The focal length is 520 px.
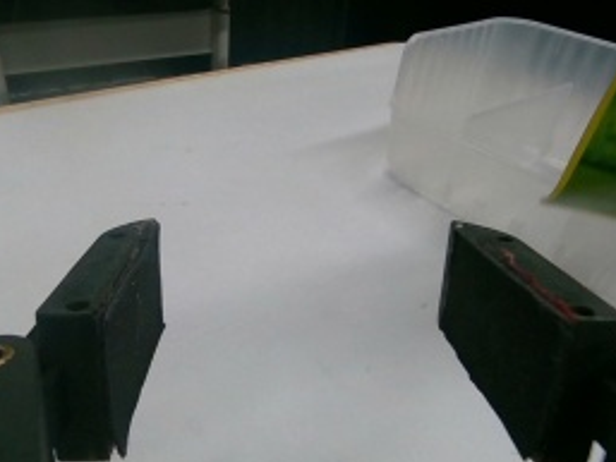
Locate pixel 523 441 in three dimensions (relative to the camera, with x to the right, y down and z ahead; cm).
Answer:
(3.2, 3.2, 8.2)

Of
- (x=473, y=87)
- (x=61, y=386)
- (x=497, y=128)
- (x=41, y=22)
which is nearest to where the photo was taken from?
(x=61, y=386)

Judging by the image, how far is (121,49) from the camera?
1644 mm

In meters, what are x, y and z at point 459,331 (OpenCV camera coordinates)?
(0.028, 0.019, 0.102)

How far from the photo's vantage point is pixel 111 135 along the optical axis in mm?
382

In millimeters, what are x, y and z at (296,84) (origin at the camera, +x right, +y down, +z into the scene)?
(-13, -141, 502)

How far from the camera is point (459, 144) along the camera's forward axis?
316 mm

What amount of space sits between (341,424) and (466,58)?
0.989ft

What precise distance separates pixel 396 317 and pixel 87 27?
1.629 metres

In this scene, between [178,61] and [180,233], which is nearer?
[180,233]

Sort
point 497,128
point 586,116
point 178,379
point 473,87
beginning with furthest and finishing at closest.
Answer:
point 473,87 > point 586,116 > point 497,128 > point 178,379

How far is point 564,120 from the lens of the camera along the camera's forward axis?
15.85 inches

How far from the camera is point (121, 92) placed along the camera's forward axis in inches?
17.57

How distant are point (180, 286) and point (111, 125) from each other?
0.637ft

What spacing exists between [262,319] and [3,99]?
161.7cm

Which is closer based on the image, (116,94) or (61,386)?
(61,386)

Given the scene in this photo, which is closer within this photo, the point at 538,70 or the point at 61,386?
the point at 61,386

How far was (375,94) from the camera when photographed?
503mm

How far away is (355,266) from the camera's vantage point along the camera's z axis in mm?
292

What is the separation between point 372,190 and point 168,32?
1.571 metres

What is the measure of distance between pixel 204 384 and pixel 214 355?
1.6 cm

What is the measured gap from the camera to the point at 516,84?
1.384 ft

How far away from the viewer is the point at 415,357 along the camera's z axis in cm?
24.6
